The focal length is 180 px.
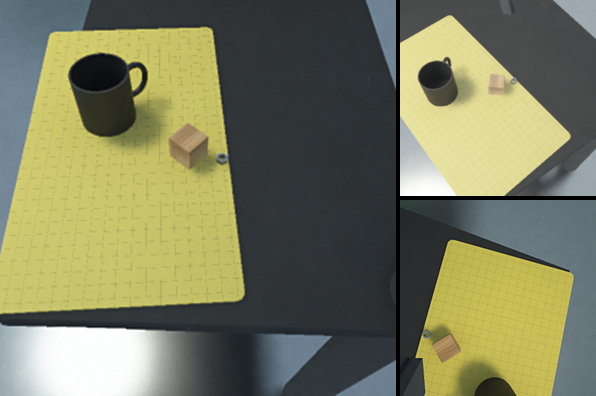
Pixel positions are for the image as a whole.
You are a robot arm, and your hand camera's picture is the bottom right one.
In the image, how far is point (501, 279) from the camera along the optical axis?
16.69 inches

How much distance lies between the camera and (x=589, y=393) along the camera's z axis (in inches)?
51.32

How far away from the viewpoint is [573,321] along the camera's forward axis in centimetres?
132.6

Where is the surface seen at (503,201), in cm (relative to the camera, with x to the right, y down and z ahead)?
(3.8, -69.7, 130.1)

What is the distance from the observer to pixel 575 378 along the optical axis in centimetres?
129.3

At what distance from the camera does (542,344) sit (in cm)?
43.0

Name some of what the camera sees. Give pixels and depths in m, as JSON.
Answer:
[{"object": "block", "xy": [446, 347], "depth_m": 0.348}, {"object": "nut", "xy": [423, 335], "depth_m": 0.373}]

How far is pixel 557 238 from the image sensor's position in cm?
135.6

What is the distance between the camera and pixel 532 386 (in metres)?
0.417

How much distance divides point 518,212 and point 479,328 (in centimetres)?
115.7

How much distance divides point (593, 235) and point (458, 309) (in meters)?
1.382

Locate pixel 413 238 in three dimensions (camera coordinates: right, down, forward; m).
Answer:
(-0.193, -0.135, 0.394)

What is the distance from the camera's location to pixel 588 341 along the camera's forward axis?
4.376 feet
